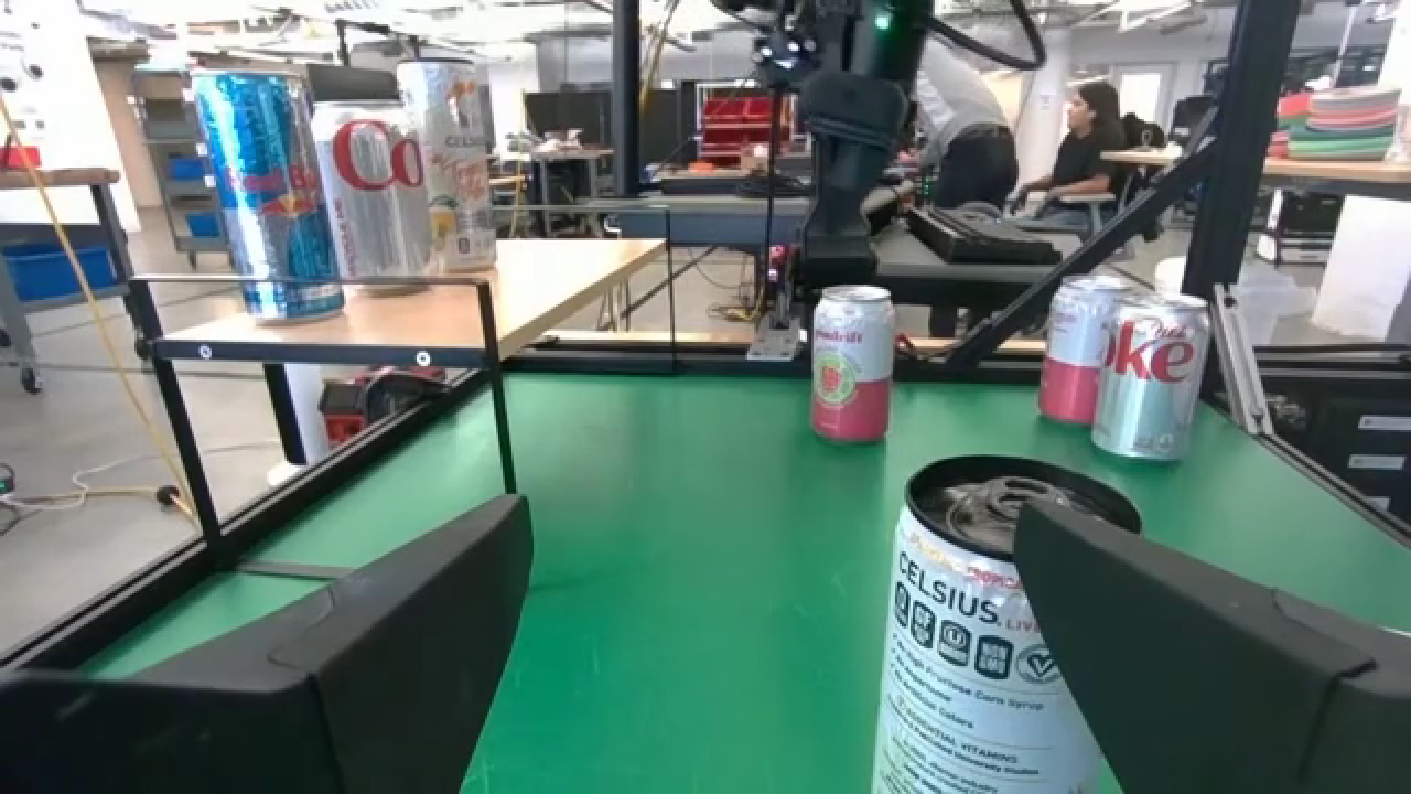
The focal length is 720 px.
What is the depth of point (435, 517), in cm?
48.7
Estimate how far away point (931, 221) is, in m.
1.082
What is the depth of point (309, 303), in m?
0.418
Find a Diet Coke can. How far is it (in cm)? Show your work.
Pixel: (1158, 340)
Edge pixels: (1135, 457), (1166, 297)
Apparent size = sqrt((1166 - 1135)^2 + (457 - 297)^2) = 163 px
Actual size ≈ 12.2 cm
Distance = focal length * actual size / apparent size = 720 * 12.2 / 163 = 53.9 cm
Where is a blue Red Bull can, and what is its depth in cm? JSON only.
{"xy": [252, 102], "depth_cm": 36.1}
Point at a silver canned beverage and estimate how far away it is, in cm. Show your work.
Pixel: (369, 153)
Edge pixels: (360, 102), (388, 274)
Apparent size = sqrt((388 - 360)^2 + (274 - 102)^2) = 174 px
Actual size ≈ 10.8 cm
Distance = focal length * actual size / apparent size = 720 * 10.8 / 174 = 44.7 cm
